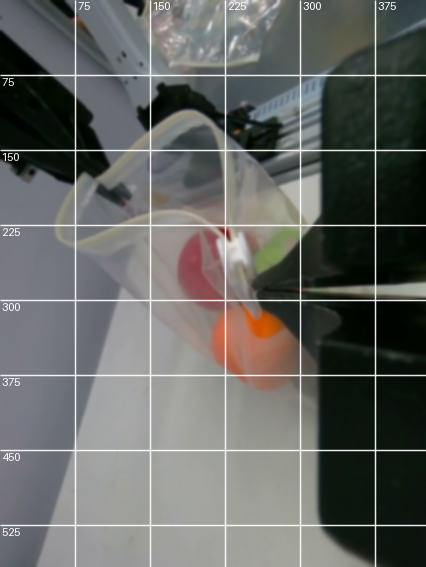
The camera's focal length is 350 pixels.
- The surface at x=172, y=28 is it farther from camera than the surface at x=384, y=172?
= Yes
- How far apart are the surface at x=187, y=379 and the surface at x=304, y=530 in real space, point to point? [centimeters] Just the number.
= 22.0
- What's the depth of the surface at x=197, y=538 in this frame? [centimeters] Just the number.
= 36.6
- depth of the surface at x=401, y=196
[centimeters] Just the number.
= 3.3
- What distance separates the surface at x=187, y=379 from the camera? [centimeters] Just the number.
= 46.3
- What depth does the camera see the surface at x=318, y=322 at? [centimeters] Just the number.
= 7.8
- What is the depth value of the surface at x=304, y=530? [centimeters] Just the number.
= 29.4
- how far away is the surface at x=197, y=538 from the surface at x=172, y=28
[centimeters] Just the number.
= 97.0
